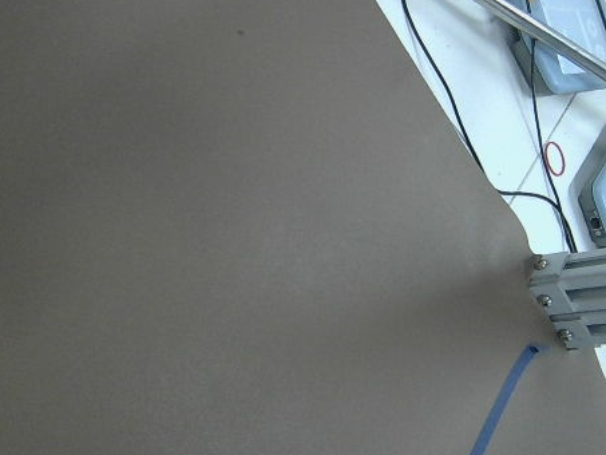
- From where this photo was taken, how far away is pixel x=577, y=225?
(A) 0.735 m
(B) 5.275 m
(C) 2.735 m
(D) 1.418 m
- A
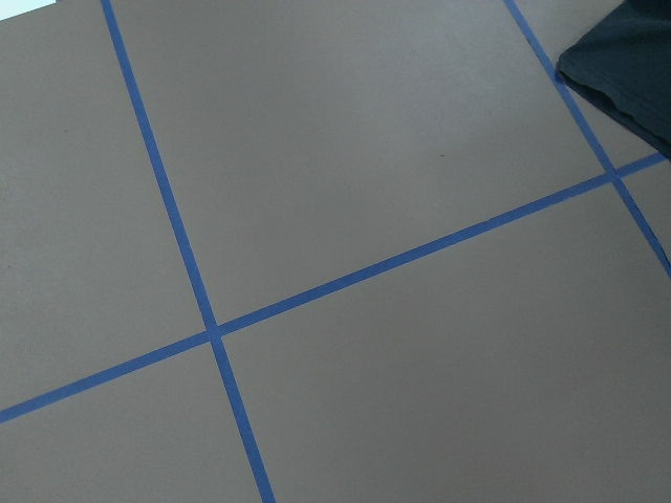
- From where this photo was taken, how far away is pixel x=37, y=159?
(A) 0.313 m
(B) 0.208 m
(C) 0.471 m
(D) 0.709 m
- C
